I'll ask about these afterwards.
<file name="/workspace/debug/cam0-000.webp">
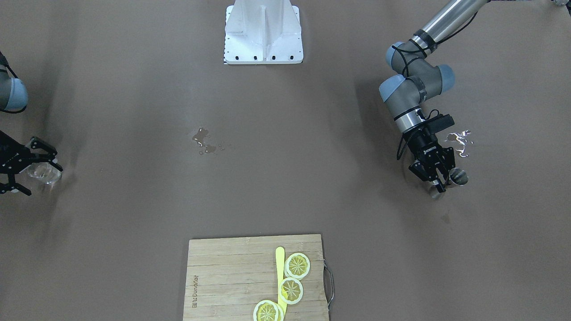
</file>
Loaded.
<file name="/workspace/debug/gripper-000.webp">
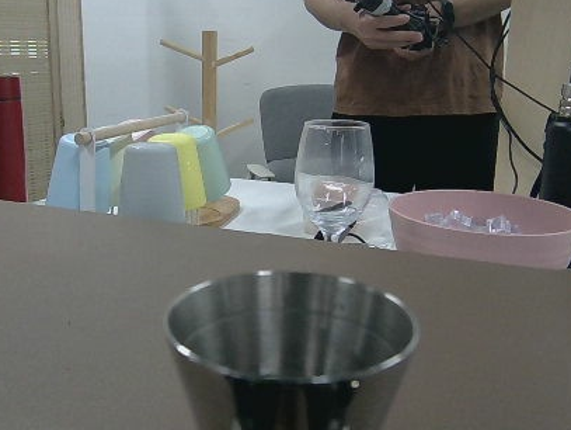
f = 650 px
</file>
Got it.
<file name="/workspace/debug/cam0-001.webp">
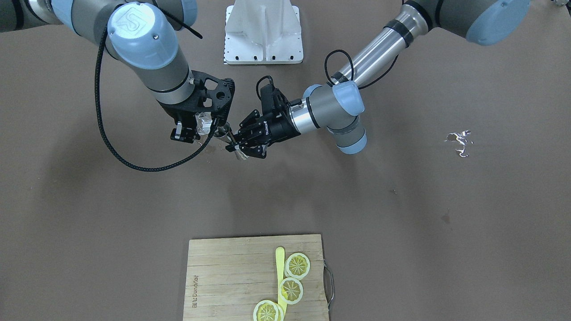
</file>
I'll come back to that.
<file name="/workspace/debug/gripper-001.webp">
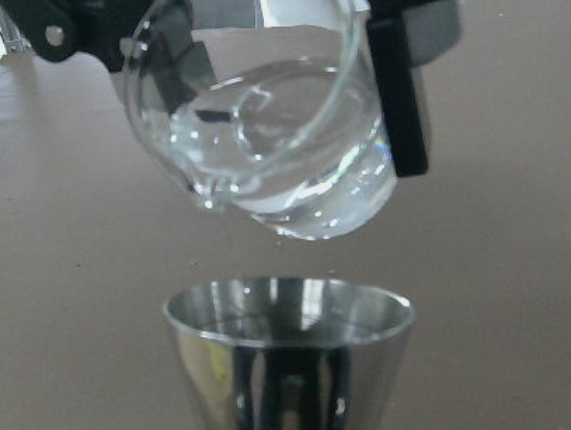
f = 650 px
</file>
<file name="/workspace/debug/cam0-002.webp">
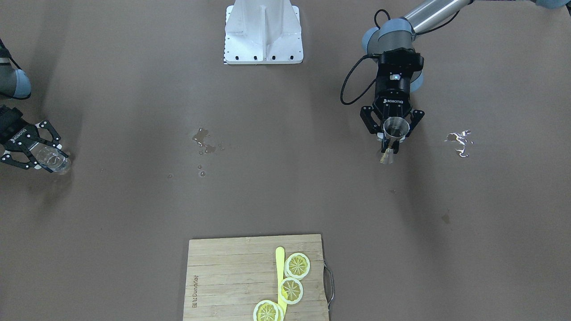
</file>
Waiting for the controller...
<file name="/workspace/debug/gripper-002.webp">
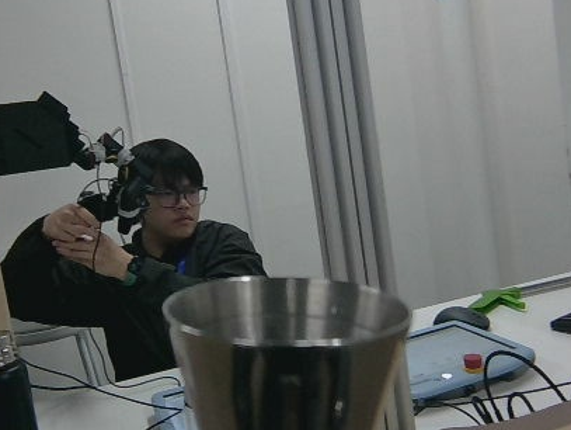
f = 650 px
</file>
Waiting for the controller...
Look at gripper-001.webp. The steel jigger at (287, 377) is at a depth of 106 millimetres.
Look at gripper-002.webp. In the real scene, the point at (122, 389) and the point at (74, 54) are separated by 1636 millimetres, point to point.
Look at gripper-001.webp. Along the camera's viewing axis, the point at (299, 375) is 107 millimetres out.
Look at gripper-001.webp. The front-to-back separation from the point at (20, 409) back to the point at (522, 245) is 102 millimetres.
